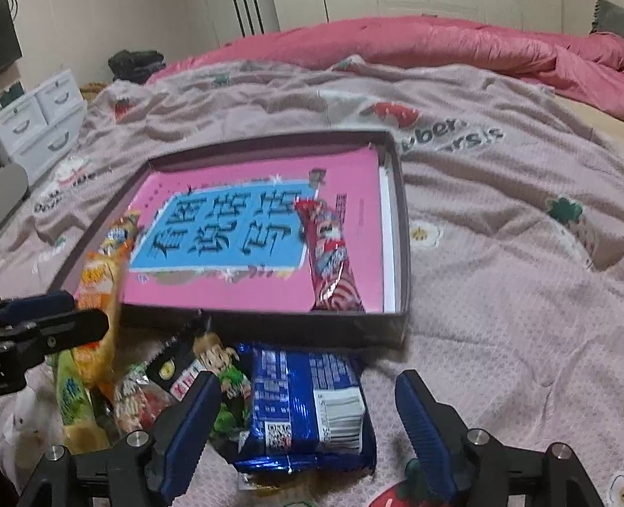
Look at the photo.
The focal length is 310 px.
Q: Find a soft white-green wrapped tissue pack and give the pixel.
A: can't see any soft white-green wrapped tissue pack
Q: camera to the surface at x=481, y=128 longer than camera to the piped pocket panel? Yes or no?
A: no piped pocket panel visible
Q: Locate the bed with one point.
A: x=541, y=294
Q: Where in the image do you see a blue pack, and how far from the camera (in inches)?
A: x=309, y=411, 4.6 inches
